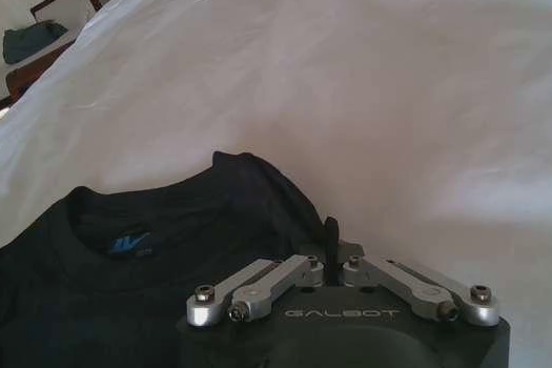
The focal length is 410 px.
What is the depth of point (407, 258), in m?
0.199
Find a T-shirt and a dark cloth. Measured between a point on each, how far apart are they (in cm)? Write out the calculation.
T-shirt: at (82, 300), depth ≈ 27.8 cm
Dark cloth: at (23, 42), depth ≈ 304.3 cm
Offset across the image ≈ 218.5 cm
Depth offset = 304.3 - 27.8 = 276.5 cm
Straight-line distance = √(offset across the image² + depth offset²) = √(218.5² + 276.5²) = 352.4 cm
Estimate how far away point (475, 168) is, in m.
0.216
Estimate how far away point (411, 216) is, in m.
0.214
